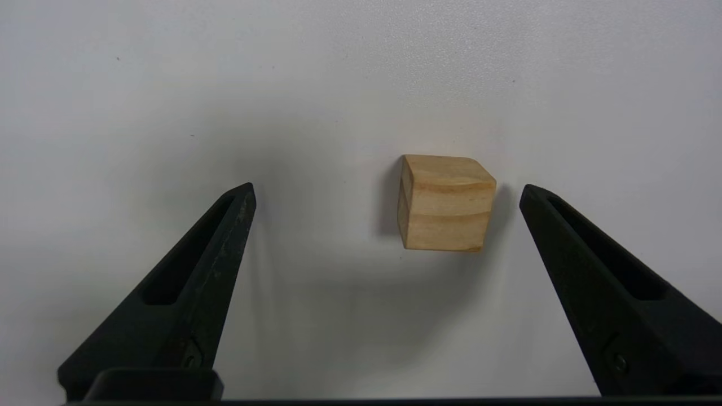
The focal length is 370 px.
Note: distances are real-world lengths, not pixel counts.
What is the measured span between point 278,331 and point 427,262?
0.236 feet

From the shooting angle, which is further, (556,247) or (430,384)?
(430,384)

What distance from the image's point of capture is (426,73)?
0.117m

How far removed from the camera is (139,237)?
0.139 metres

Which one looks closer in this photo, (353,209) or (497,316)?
(353,209)

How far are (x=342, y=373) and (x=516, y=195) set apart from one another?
112mm

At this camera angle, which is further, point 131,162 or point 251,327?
point 251,327

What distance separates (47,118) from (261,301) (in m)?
0.100

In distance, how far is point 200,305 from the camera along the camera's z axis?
7.7cm

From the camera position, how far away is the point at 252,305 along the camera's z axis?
153mm

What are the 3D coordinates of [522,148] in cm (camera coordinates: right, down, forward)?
(5.8, -1.8, 12.8)

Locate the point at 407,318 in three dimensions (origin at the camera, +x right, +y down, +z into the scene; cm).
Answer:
(2.2, 5.1, 15.8)

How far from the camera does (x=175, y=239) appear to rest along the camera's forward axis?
0.457 ft

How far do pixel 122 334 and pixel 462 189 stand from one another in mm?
89

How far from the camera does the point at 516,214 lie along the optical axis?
13.8 centimetres

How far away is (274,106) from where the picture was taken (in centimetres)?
12.0

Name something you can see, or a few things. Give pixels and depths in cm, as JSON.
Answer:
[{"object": "cube", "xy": [445, 203], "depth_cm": 11.0}]

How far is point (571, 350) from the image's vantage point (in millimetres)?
168
